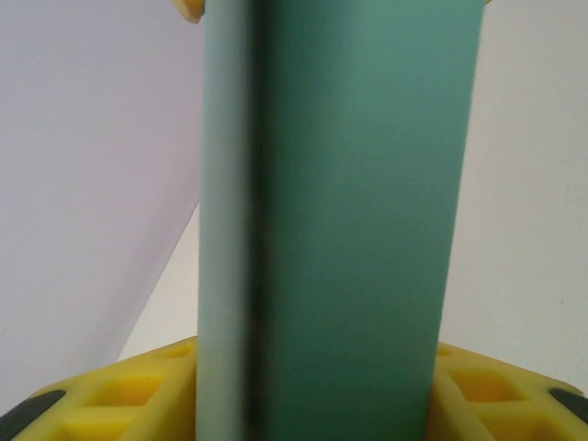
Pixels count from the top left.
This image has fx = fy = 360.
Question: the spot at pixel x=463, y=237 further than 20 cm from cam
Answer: Yes

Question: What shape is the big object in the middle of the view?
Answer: It looks like a long rectangular block with straight sides.

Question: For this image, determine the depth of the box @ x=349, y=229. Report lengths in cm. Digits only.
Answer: 5.7

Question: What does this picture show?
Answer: A close-up view from a gripper with yellow fingers shows a green block-like object in front of pale, plain surfaces.

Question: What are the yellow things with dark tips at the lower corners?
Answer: They look like the fingers of the gripper that carries the camera.

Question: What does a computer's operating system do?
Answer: It manages the computer's hardware and lets other programs run.

